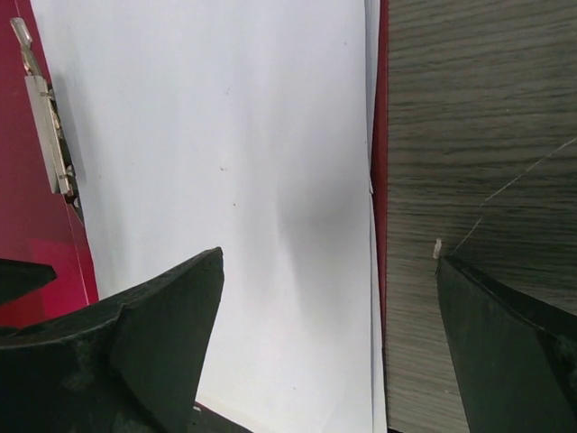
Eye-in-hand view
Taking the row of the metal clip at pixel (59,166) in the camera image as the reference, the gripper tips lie below it.
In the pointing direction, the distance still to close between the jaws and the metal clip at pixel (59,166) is 9.9 centimeters.
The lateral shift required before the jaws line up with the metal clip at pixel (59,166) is 17.4 centimeters left.
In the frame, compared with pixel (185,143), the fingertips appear lower.
